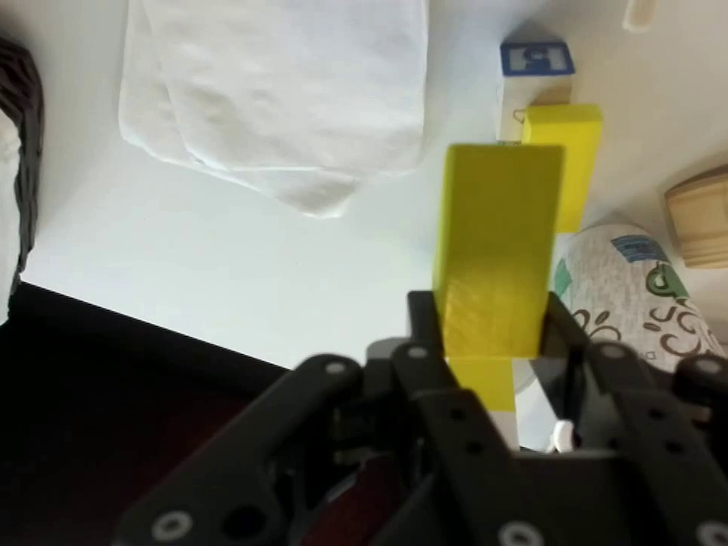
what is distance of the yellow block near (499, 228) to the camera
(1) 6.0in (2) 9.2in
(1) 6.0in
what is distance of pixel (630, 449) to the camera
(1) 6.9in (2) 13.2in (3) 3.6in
(3) 3.6in
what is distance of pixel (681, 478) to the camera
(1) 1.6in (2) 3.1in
(2) 3.1in
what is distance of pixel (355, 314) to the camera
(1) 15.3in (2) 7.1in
(1) 15.3in
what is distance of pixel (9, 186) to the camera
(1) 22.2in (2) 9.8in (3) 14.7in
(2) 9.8in
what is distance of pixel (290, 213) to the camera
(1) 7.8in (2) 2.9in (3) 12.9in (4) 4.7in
(3) 12.9in
